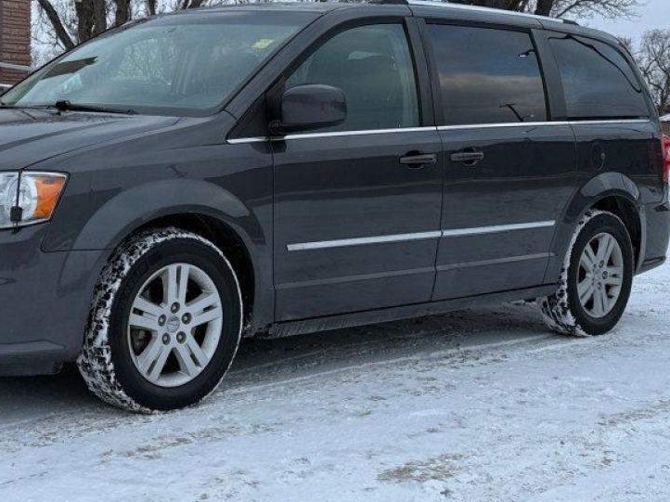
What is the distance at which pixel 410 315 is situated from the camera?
5981 millimetres

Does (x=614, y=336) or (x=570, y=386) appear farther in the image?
(x=614, y=336)

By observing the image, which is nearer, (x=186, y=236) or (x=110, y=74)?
(x=186, y=236)

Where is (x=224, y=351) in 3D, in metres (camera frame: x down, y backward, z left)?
(0.41, -5.00, 0.45)

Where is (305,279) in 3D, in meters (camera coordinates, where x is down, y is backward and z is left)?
(0.12, -5.36, 0.13)

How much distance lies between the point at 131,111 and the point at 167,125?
0.39 m

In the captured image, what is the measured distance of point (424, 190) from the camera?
5867mm

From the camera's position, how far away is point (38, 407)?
4889mm

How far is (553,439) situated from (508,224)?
1874 millimetres

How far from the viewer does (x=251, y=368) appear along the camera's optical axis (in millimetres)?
5856

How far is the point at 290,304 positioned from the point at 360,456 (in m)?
1.09

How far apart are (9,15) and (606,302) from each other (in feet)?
44.7

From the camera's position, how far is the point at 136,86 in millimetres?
5534

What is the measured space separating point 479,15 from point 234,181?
83.5 inches

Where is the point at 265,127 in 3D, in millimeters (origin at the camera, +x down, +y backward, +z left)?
(-520, -5201, 291)

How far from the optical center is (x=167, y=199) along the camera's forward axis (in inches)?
187

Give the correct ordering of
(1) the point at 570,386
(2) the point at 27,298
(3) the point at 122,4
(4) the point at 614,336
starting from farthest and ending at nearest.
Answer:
1. (3) the point at 122,4
2. (4) the point at 614,336
3. (1) the point at 570,386
4. (2) the point at 27,298

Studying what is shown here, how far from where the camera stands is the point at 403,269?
5805 mm

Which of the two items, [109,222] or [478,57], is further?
[478,57]

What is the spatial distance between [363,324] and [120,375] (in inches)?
60.9

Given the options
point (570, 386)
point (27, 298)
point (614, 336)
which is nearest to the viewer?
point (27, 298)

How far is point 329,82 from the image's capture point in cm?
558

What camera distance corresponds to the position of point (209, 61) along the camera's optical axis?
5.55m
